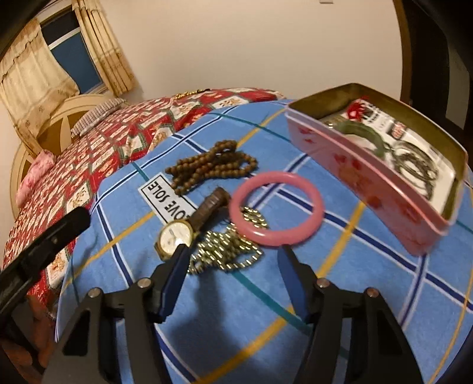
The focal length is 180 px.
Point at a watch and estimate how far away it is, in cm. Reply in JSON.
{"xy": [183, 231], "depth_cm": 14.4}
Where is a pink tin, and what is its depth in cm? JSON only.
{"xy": [345, 159], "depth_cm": 12.5}
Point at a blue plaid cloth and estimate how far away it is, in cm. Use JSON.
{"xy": [220, 317], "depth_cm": 10.2}
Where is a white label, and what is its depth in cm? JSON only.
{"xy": [170, 207], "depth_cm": 18.1}
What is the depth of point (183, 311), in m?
0.109
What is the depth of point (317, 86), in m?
0.944
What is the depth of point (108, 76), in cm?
123.9
